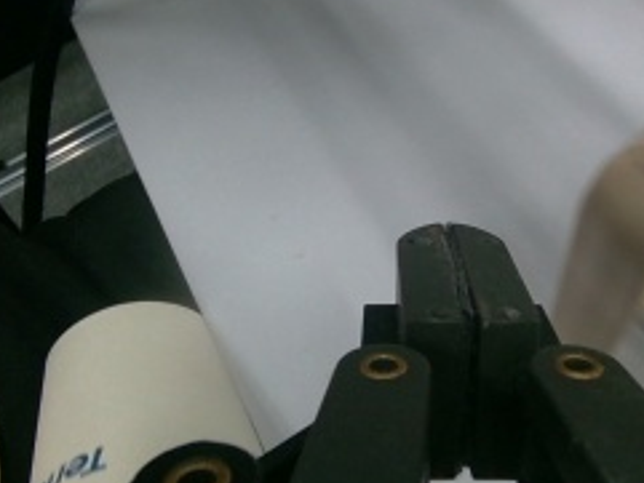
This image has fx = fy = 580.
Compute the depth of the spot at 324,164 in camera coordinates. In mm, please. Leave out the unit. 218
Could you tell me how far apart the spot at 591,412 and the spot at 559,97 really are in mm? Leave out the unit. 171
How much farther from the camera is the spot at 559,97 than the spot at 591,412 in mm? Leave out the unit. 144
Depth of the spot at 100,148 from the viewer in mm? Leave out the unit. 1232
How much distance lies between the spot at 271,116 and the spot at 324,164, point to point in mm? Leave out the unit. 36
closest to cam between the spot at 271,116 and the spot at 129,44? spot at 271,116
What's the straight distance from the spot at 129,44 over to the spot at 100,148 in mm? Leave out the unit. 1014
